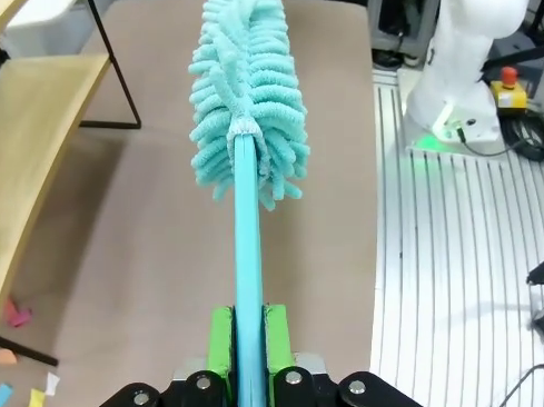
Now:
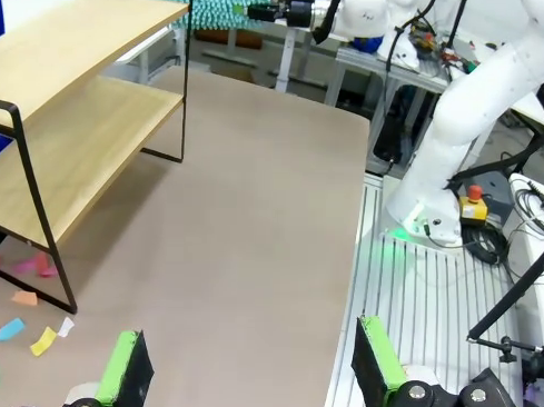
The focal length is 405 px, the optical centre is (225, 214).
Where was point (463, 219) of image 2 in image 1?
[500, 111]
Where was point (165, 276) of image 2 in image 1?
[146, 293]
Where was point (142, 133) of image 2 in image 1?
[64, 130]
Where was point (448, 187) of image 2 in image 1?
[480, 79]
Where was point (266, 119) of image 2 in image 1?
hidden
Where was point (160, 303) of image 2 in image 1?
[148, 330]
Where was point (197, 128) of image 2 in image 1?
[154, 74]
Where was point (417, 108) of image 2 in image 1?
out of view
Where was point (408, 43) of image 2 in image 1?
out of view
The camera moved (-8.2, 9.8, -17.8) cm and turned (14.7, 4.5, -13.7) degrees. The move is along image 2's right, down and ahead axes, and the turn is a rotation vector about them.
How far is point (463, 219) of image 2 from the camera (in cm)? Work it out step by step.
Match in image 1: (500, 111)
Lens distortion: too large to triangulate
Depth by eye ~ 99.0 cm
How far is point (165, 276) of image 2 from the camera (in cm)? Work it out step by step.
Match in image 1: (146, 293)
Lens distortion: small
Corrected for the turn = (146, 293) rotated by (-14.7, -4.5, 13.7) degrees = (73, 383)
Parallax in y = 383 - 276 = 107 px
Pixels from centre = 383 - 214 = 169 px
Depth = (focal length * move down - pixels from centre * move ahead) / parallax = (405 * 9.8 - 169 * (-17.8)) / 107 = (3969 - (-3008.2)) / 107 = 6977.2 / 107 = 65.2 cm
